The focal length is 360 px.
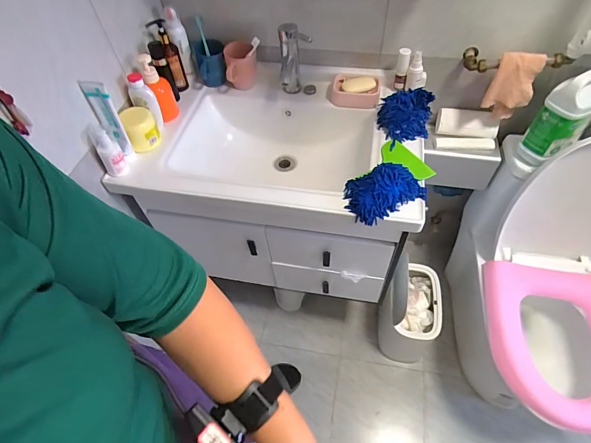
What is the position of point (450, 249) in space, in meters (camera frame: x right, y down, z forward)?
(0.608, 0.108, 1.395)

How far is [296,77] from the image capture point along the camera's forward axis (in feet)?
3.265

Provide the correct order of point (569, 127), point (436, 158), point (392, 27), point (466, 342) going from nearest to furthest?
point (569, 127) < point (392, 27) < point (436, 158) < point (466, 342)

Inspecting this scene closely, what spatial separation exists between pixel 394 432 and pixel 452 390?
248 mm

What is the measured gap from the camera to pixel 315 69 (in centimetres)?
102.8

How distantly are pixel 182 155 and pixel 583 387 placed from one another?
3.941ft

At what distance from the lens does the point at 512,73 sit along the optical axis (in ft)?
2.601

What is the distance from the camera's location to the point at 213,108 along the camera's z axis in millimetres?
1042

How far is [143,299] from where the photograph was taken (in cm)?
31.4

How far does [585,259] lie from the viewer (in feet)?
3.341

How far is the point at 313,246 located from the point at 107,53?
0.644 metres

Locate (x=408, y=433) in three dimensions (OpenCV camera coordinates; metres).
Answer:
(0.366, 0.690, 1.174)

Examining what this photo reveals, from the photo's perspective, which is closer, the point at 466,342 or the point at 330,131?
the point at 330,131

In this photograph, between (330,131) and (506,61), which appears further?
(330,131)

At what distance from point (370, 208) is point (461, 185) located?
52.5cm

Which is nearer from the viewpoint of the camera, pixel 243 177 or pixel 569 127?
pixel 569 127

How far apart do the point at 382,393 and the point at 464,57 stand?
106.6 cm

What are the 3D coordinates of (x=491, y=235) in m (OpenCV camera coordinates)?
(0.585, 0.042, 1.059)

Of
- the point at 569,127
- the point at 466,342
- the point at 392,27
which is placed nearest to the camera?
the point at 569,127

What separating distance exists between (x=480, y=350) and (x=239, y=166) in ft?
3.303

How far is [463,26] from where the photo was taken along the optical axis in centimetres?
84.2

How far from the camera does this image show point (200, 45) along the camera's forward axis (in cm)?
106.2

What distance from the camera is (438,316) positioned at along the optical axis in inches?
45.08
